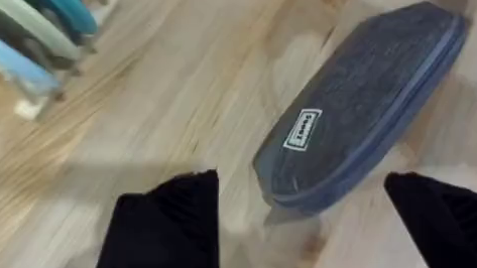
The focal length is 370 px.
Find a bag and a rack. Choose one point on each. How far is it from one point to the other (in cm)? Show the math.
Bag: at (364, 99), depth ~ 27.5 cm
Rack: at (31, 107), depth ~ 27.6 cm
Gap across the image ~ 24.9 cm
Depth gap = 27.6 - 27.5 = 0.1 cm
Total distance = sqrt(gap across the image**2 + depth gap**2) = sqrt(24.9**2 + 0.1**2) = 24.9 cm
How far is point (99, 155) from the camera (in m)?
0.298
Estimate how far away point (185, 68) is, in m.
0.324
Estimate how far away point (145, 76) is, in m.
0.315
